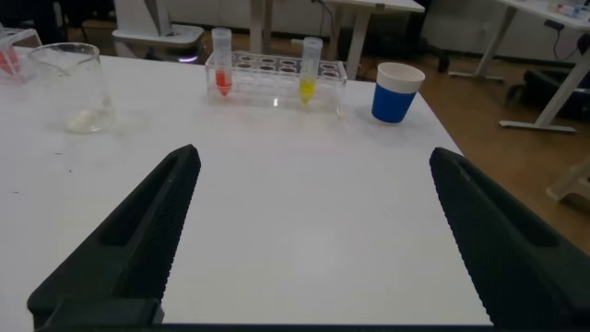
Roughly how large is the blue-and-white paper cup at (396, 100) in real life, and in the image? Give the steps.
Real size: about 10.6 cm
Endpoints: (393, 122), (402, 63)
Apparent size = sqrt((402 - 393)^2 + (122 - 63)^2) = 60 px
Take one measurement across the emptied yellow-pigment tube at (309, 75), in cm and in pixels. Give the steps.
Real size: about 11.1 cm
Endpoints: (306, 104), (313, 38)
Apparent size = sqrt((313 - 306)^2 + (104 - 38)^2) = 66 px
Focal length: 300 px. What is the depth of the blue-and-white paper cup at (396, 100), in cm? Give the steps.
Distance = focal length * real size / apparent size = 300 * 10.6 / 60 = 53.0 cm
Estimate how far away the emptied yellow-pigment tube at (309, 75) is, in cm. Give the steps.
Distance = focal length * real size / apparent size = 300 * 11.1 / 66 = 50.5 cm
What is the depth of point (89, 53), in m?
0.428
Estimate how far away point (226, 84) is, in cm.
52.7
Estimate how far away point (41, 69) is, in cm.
37.5
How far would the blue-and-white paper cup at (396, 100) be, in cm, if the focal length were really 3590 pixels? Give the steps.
Distance = focal length * real size / apparent size = 3590 * 10.6 / 60 = 634.2 cm
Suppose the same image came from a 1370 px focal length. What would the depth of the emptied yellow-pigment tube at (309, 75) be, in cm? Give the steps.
Distance = focal length * real size / apparent size = 1370 * 11.1 / 66 = 230.4 cm
